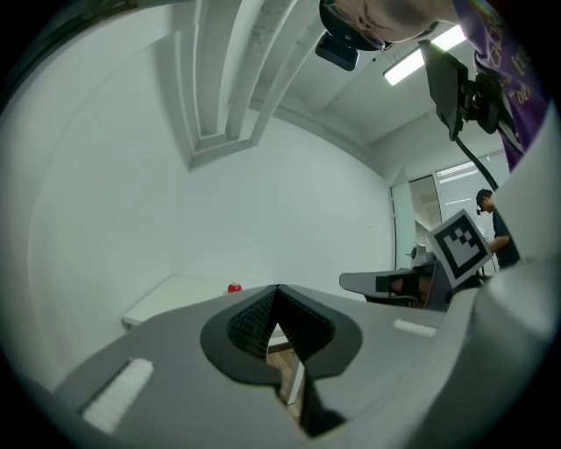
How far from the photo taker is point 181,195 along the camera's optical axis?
86.8cm

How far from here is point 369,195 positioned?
72.87 inches

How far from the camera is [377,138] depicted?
2.310 metres

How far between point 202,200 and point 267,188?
1.849ft

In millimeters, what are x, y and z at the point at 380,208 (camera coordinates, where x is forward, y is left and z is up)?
(1961, -1742, 266)

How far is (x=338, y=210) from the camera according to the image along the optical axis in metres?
1.492

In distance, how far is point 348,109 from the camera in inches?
73.06

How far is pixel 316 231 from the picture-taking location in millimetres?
1309

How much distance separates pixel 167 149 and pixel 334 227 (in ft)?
5.140

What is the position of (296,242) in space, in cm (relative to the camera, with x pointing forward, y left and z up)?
(120.1, -15.2, -17.4)

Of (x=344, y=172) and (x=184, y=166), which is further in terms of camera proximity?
(x=344, y=172)

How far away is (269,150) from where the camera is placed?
1.233 meters

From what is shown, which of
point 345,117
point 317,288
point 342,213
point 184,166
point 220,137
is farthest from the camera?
point 345,117

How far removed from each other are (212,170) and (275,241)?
2.641ft

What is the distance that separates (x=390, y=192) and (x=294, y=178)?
7.505ft

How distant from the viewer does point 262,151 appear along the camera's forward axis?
1.201 meters

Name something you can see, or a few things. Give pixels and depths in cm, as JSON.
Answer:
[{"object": "apple", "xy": [232, 287], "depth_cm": 67.8}]

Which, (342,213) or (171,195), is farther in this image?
(342,213)
